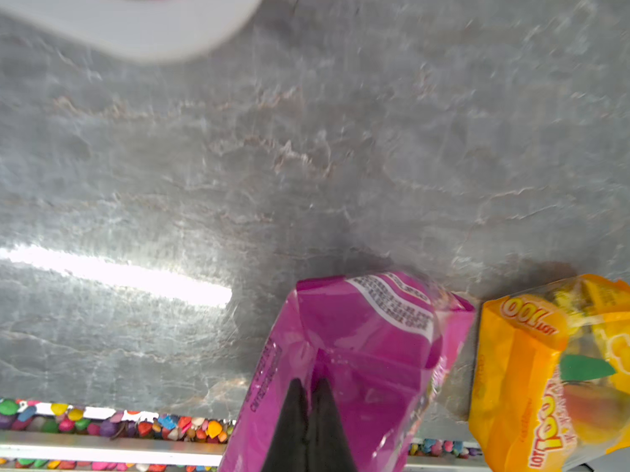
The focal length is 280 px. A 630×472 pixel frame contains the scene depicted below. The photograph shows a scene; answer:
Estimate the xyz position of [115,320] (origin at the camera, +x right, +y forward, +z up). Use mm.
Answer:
(-129, 177, -51)

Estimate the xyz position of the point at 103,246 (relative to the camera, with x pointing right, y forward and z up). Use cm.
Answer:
(-12.9, 16.7, -0.6)

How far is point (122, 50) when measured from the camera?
0.152 m

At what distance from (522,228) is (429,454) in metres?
0.238

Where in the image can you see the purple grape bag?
[370,340]

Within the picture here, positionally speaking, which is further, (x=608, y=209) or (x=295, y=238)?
(x=608, y=209)

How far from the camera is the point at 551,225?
282 mm

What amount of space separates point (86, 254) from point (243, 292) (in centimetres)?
9.7

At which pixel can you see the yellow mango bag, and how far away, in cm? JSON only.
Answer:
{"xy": [563, 376], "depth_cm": 24.3}

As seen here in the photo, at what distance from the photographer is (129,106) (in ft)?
0.518

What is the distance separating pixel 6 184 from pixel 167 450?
0.194m

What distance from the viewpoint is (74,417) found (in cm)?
18.6

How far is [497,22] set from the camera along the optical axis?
22.0 centimetres

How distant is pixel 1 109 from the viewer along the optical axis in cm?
14.1

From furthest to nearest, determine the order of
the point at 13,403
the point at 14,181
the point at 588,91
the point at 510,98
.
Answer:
1. the point at 588,91
2. the point at 510,98
3. the point at 13,403
4. the point at 14,181

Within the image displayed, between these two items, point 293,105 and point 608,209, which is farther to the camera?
point 608,209

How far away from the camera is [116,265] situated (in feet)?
0.561

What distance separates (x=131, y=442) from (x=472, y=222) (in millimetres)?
313

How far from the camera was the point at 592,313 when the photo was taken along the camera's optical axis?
0.250 m
